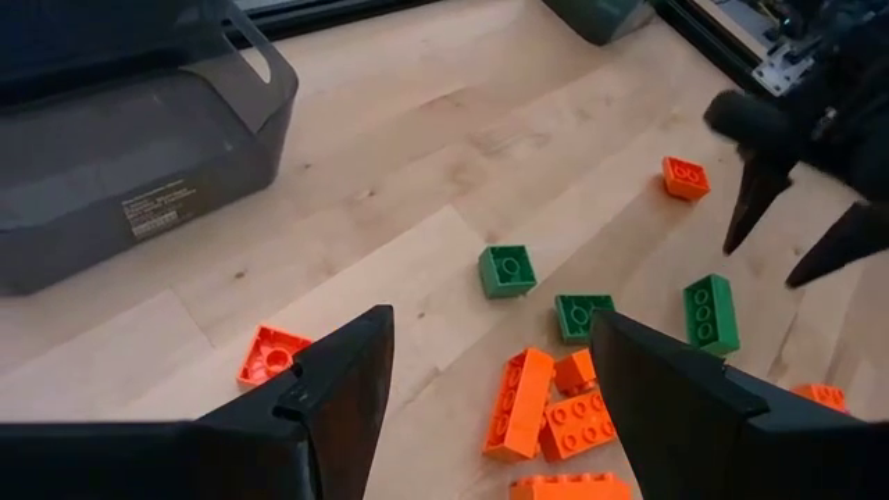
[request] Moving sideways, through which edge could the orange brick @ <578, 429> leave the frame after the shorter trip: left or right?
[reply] right
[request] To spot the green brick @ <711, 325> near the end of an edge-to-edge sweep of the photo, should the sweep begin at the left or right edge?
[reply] left
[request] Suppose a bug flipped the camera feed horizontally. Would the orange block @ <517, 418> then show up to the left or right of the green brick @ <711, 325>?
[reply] right
